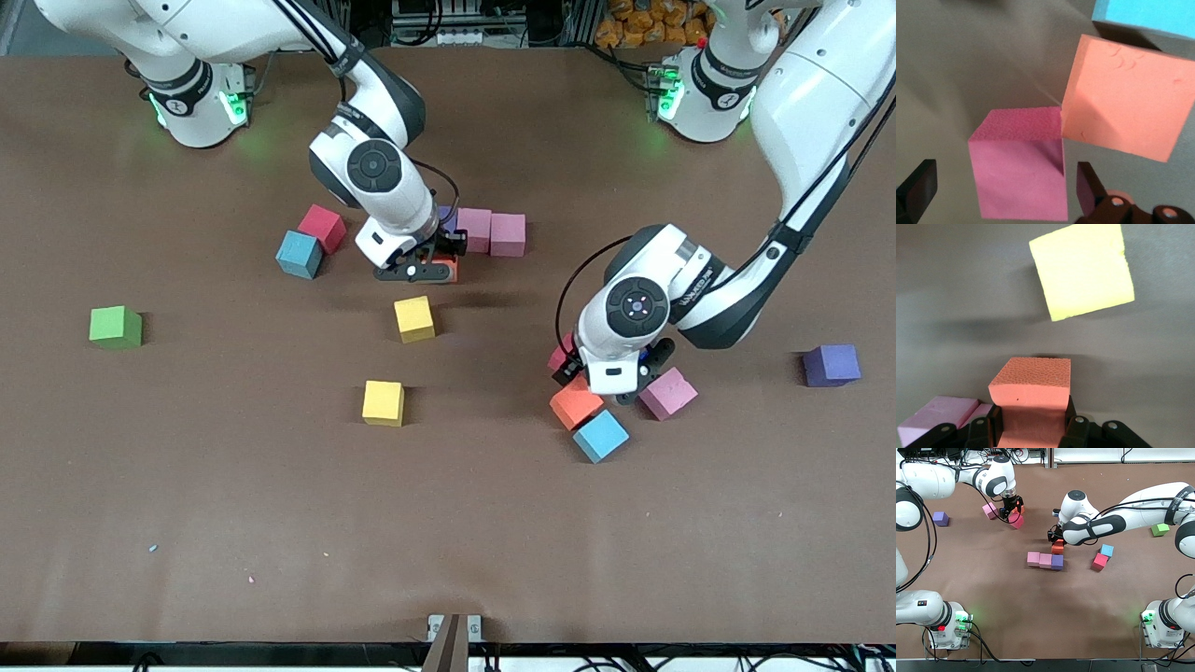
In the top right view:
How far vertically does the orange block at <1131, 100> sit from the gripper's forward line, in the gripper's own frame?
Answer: up by 0.056 m
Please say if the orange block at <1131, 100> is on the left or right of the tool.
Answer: right
